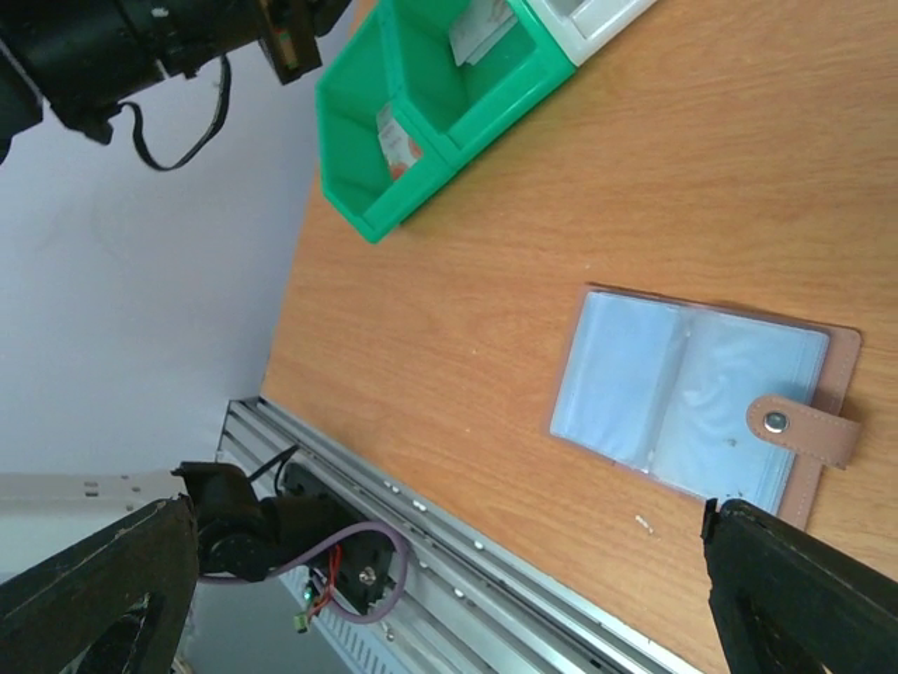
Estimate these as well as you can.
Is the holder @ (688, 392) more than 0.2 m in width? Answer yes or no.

No.

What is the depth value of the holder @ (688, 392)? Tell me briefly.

Looks like 0.30 m.

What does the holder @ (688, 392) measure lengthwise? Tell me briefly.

Looks like 0.16 m.

